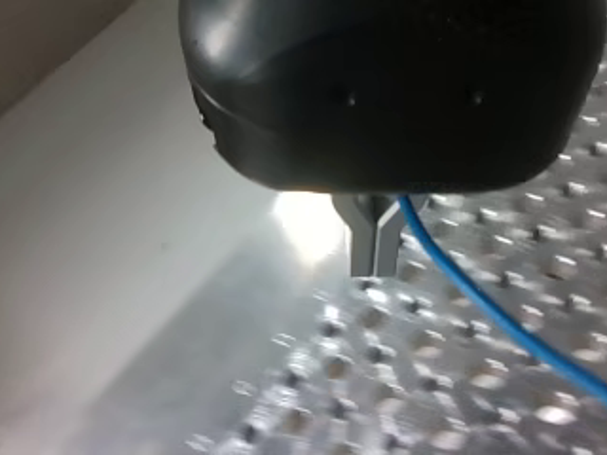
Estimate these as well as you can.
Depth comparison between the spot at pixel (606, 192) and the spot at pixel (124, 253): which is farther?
The spot at pixel (124, 253)
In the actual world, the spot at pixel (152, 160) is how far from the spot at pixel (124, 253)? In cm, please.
Approx. 6.1 centimetres
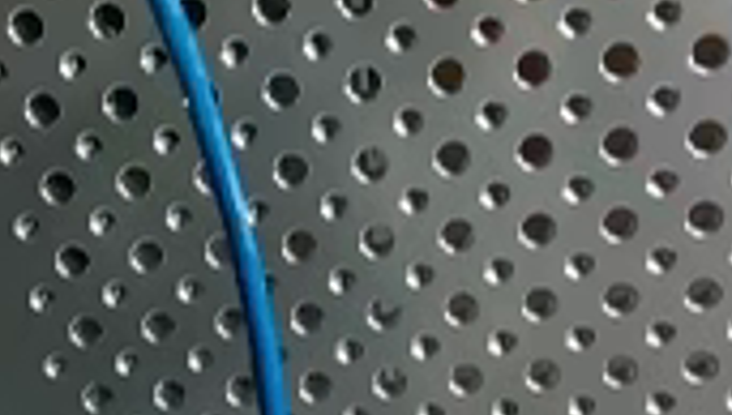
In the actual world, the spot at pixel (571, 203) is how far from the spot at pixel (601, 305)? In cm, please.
Approx. 2.9 centimetres
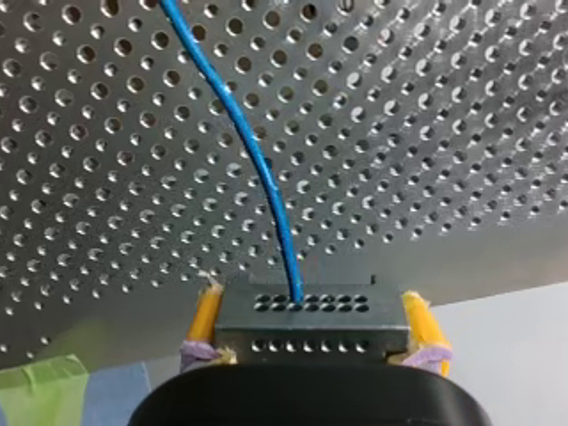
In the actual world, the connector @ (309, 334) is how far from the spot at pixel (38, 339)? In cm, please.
Approx. 33.2 centimetres
